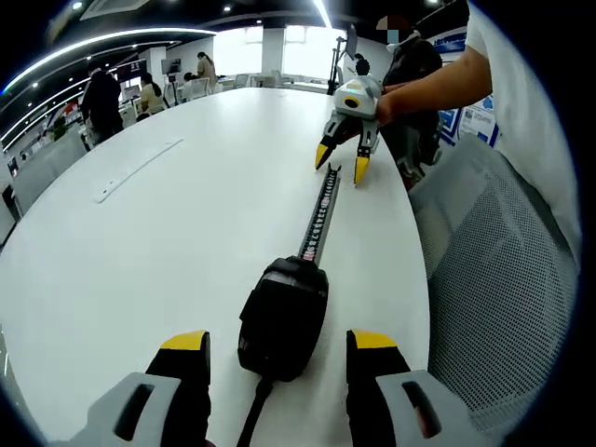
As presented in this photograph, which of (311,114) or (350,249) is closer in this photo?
(350,249)

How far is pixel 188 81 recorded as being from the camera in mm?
2401

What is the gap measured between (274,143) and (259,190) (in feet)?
0.66

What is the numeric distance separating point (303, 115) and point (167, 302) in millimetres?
776

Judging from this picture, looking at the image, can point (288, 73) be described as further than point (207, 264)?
Yes

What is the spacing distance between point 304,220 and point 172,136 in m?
0.52

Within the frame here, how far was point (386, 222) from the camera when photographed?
0.914ft

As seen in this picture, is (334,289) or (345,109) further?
(345,109)

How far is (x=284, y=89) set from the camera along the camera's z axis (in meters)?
1.33

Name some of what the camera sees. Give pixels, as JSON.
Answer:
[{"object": "mesh chair", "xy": [483, 262]}]

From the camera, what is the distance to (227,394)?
12.1 cm

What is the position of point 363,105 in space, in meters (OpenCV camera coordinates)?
(0.131, -0.222, 0.263)

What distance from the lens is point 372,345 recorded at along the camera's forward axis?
0.08 meters

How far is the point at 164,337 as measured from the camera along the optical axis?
0.14 m

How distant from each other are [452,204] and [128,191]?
1.949ft

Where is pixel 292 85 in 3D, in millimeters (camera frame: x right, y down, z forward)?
(93, -2375, 2437)

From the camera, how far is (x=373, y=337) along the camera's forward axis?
0.294 ft

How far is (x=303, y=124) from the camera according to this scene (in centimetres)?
57.5
